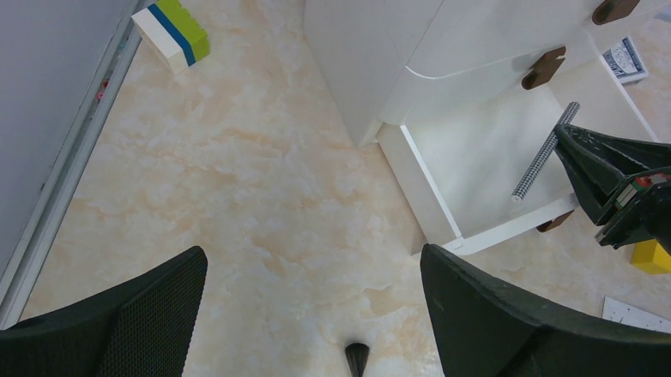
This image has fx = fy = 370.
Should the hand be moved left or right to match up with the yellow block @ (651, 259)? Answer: Confirmed: right.
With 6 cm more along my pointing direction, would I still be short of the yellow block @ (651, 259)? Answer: yes
